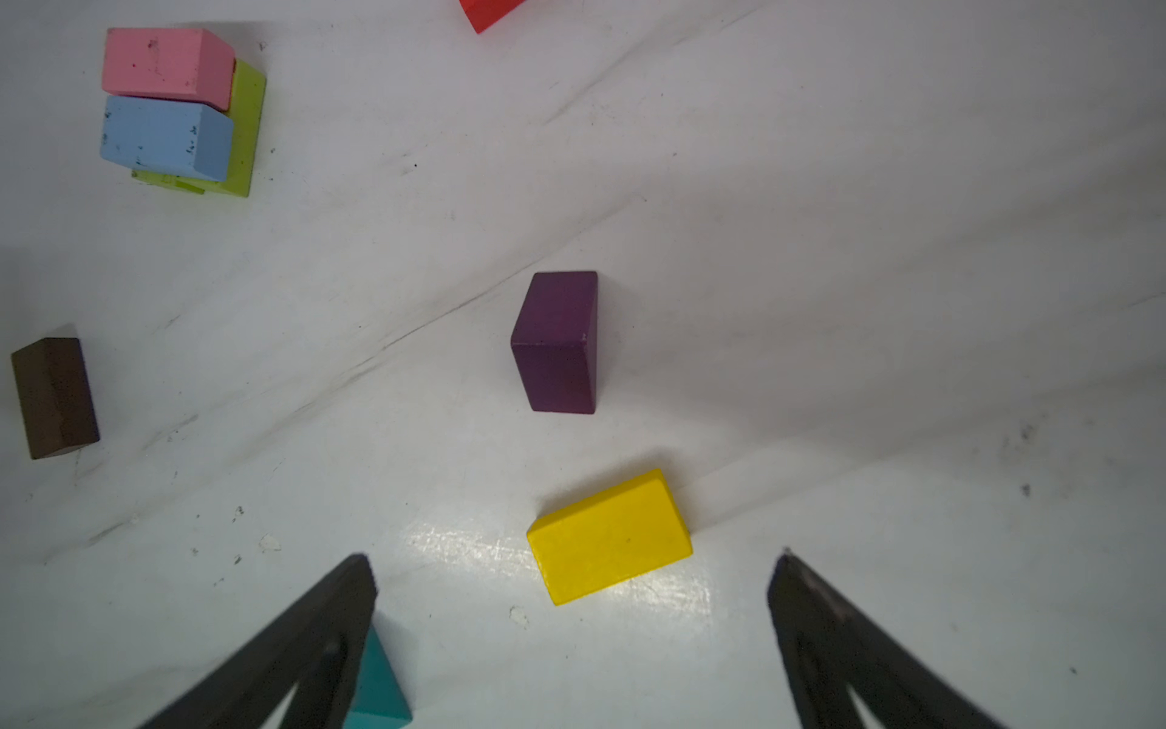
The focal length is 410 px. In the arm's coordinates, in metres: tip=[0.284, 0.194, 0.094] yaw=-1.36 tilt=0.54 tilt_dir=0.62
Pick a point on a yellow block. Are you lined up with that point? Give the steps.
Yellow block: at (617, 535)
Spot straight below the gripper: (608, 474)
Offset right in the picture: about 0.005 m
Offset up in the picture: about -0.019 m
Picture right, in the arm's axes = (cos(yaw), sin(yaw)) = (cos(-1.36), sin(-1.36)) = (0.209, -0.978)
Picture up, in the arm's axes = (-sin(yaw), cos(yaw)) = (0.978, 0.209)
Move = offset right * picture right + offset up * picture up = 0.005 * (0.209, -0.978) + (-0.019) * (0.978, 0.209) = (-0.018, -0.009) m
Target = tip + move = (0.284, 0.194) + (-0.018, -0.009) = (0.266, 0.185) m
Distance to move = sqrt((-0.018)^2 + (-0.009)^2) = 0.02012 m
Lined up (within 0.02 m)? 0.02012 >= 0.02, so no
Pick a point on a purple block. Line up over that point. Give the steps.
Purple block: at (552, 340)
Spot straight below the gripper: (608, 474)
Offset right in the picture: about -0.017 m
Offset up in the picture: about 0.053 m
Picture right, in the arm's axes = (cos(yaw), sin(yaw)) = (cos(-1.36), sin(-1.36)) = (0.209, -0.978)
Picture up, in the arm's axes = (-sin(yaw), cos(yaw)) = (0.978, 0.209)
Move = offset right * picture right + offset up * picture up = -0.017 * (0.209, -0.978) + 0.053 * (0.978, 0.209) = (0.048, 0.028) m
Target = tip + move = (0.284, 0.194) + (0.048, 0.028) = (0.332, 0.222) m
Distance to move = sqrt(0.048^2 + 0.028^2) = 0.056 m
Already lined up (within 0.02 m)? 0.056 >= 0.02, so no
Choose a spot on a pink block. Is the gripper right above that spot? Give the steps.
Pink block: at (176, 64)
Spot straight below the gripper: (608, 474)
Offset right in the picture: about -0.199 m
Offset up in the picture: about 0.175 m
Picture right, in the arm's axes = (cos(yaw), sin(yaw)) = (cos(-1.36), sin(-1.36)) = (0.209, -0.978)
Picture up, in the arm's axes = (-sin(yaw), cos(yaw)) = (0.978, 0.209)
Move = offset right * picture right + offset up * picture up = -0.199 * (0.209, -0.978) + 0.175 * (0.978, 0.209) = (0.130, 0.231) m
Target = tip + move = (0.284, 0.194) + (0.130, 0.231) = (0.414, 0.425) m
Distance to move = sqrt(0.130^2 + 0.231^2) = 0.265 m
Lined up (within 0.02 m)? 0.265 >= 0.02, so no
